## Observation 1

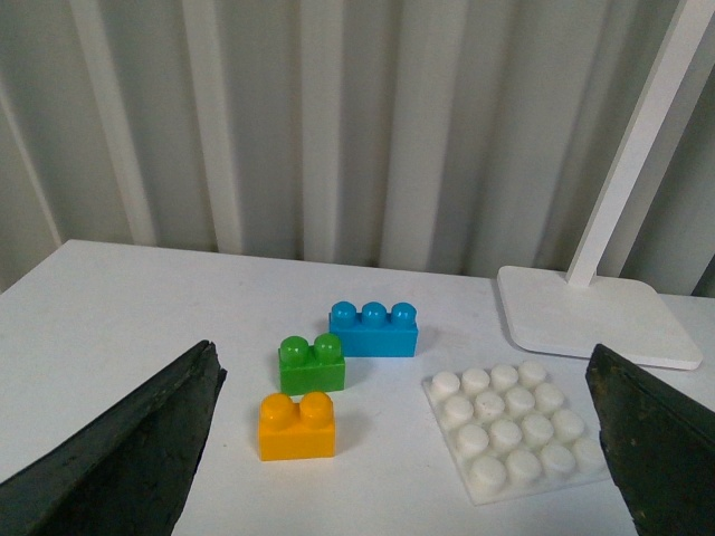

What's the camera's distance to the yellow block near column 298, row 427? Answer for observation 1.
That's 372 millimeters.

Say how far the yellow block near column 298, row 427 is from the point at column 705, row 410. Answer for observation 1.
It comes to 332 millimeters.

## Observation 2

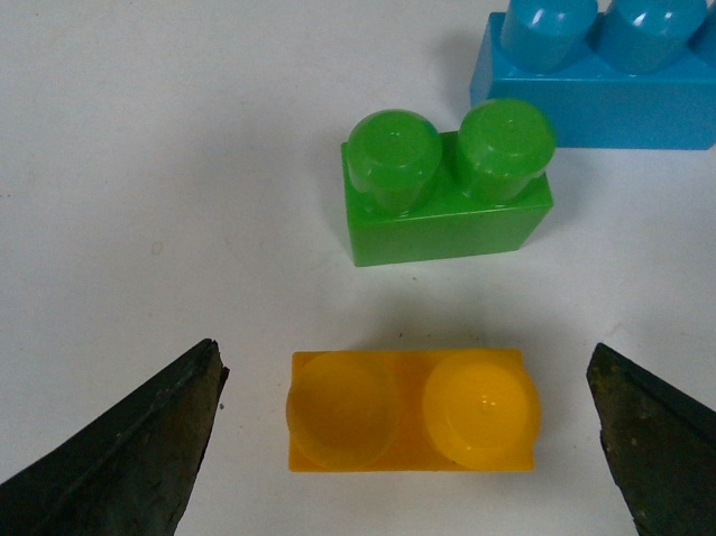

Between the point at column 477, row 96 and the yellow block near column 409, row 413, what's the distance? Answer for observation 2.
About 129 millimeters.

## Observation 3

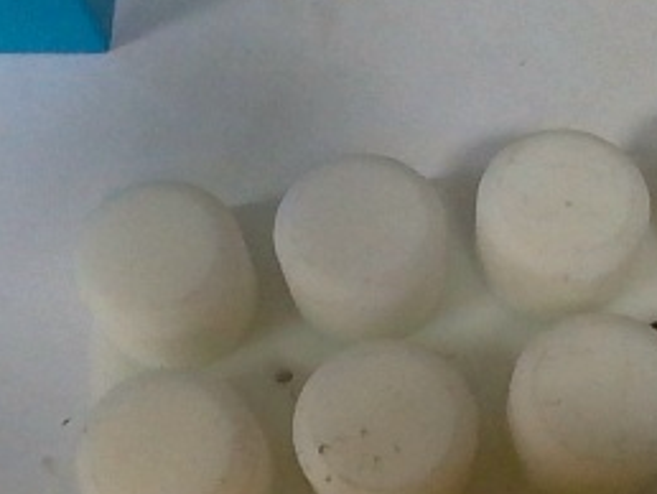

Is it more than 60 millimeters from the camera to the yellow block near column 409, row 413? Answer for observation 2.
Yes

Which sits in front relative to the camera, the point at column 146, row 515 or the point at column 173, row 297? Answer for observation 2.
The point at column 146, row 515.

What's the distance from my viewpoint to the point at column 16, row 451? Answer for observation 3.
The point at column 16, row 451 sits about 168 millimeters away.

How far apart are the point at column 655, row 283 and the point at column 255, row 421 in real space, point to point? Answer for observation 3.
Estimated: 69 millimeters.

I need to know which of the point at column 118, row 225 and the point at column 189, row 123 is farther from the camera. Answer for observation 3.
My answer is the point at column 189, row 123.

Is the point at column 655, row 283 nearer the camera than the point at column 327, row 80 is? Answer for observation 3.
Yes

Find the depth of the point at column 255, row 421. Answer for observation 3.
Estimated at 146 millimeters.

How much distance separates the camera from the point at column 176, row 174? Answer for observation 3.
Approximately 191 millimeters.

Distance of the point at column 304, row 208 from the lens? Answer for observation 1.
I'd say 659 millimeters.

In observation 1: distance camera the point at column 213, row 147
Close to 613 millimeters.

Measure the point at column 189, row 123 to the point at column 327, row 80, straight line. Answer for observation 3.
~27 millimeters

